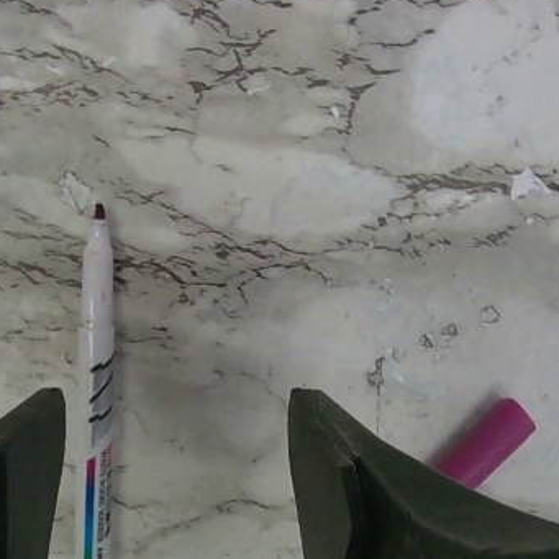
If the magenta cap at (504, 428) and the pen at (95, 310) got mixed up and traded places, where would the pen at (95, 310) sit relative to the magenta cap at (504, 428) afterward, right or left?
right
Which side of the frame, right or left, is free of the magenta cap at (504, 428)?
left
